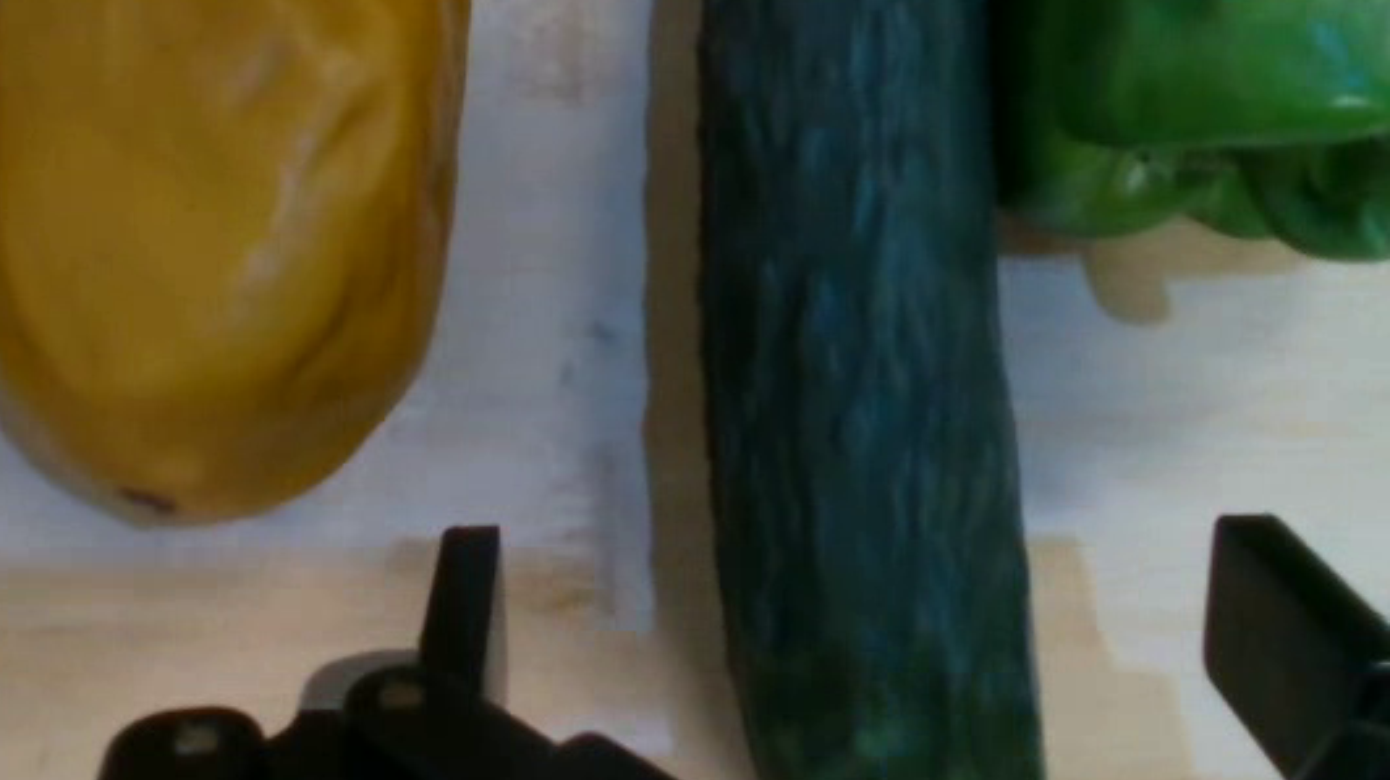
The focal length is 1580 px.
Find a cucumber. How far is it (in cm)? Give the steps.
Location: (857, 401)
Opposite edges: (701, 254), (994, 233)
Apparent size = √((994 − 701)² + (254 − 233)²) = 294 px
Physical size ≈ 3.6 cm
Distance = focal length × physical size ÷ apparent size = 1580 × 3.6 ÷ 294 = 19.3 cm
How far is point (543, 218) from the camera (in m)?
0.224
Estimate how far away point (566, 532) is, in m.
0.217
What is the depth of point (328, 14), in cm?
17.0
